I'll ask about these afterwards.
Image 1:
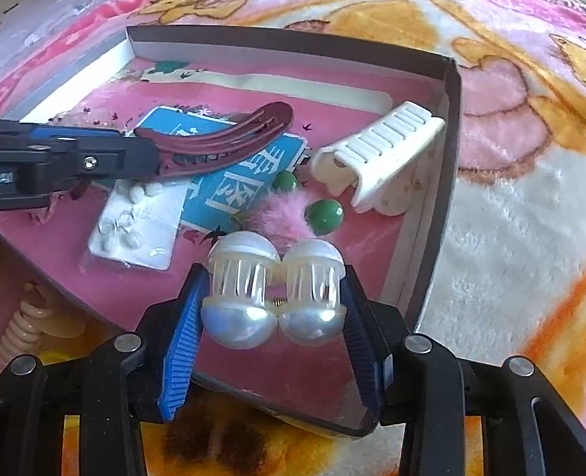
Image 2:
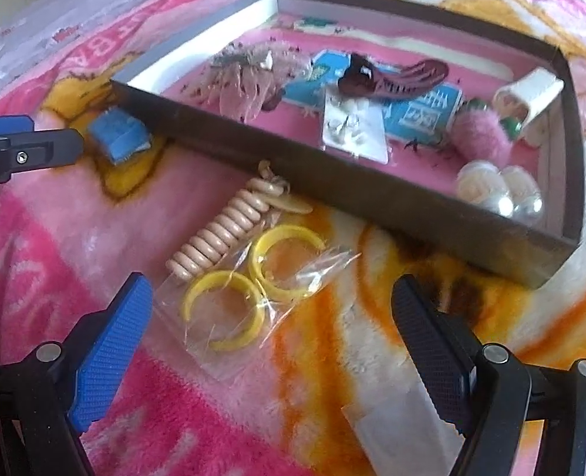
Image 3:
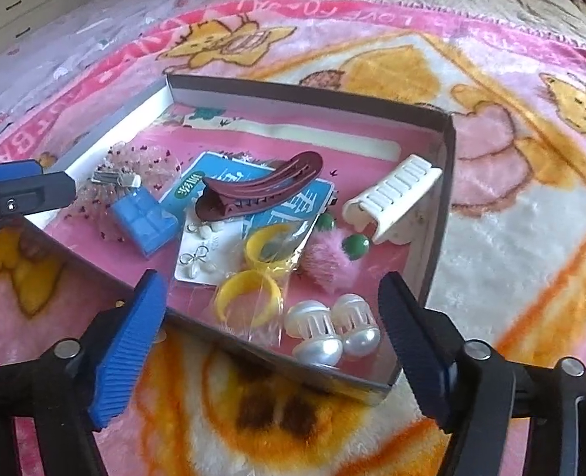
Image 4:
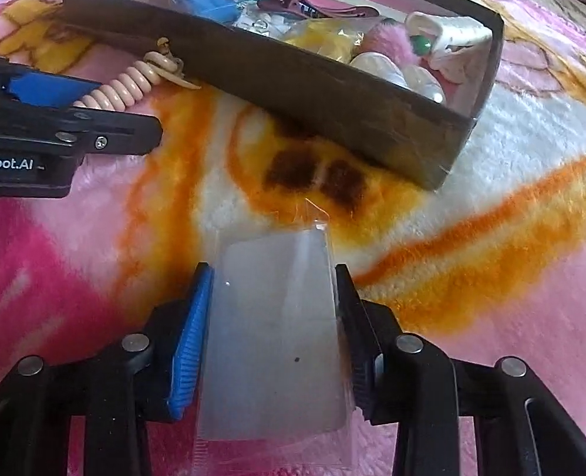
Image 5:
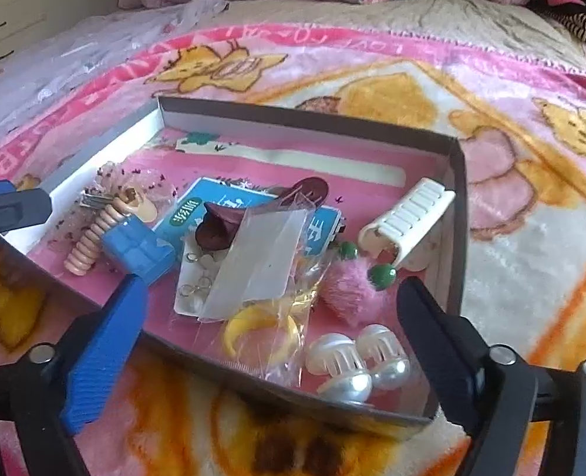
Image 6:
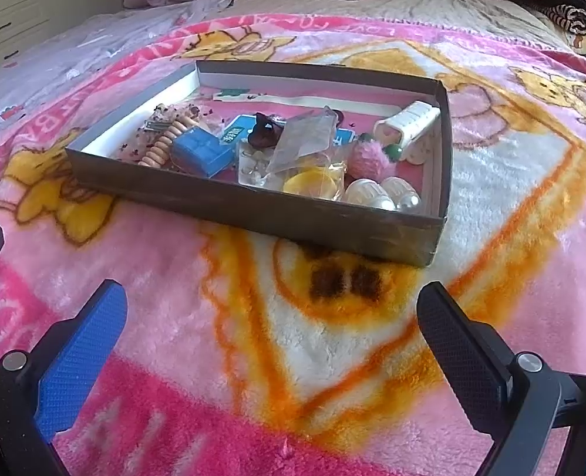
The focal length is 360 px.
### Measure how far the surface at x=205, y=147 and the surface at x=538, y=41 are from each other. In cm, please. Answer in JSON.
{"value_cm": 87.9}

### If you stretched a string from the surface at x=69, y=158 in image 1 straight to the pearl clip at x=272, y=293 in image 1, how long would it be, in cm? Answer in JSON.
{"value_cm": 8.7}

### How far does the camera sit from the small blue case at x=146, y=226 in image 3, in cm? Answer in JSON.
{"value_cm": 22.7}

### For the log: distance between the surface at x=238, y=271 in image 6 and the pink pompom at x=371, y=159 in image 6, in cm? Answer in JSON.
{"value_cm": 11.8}

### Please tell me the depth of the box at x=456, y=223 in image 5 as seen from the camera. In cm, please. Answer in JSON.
{"value_cm": 21.2}

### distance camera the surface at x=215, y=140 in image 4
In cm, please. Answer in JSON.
{"value_cm": 15.8}

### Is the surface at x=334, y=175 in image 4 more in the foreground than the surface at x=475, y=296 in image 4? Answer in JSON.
{"value": false}

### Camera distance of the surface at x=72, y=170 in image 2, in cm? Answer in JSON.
{"value_cm": 22.8}

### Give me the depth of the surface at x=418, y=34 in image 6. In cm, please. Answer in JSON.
{"value_cm": 60.2}

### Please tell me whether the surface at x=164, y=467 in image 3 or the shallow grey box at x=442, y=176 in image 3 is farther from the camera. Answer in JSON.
{"value": "shallow grey box at x=442, y=176 in image 3"}

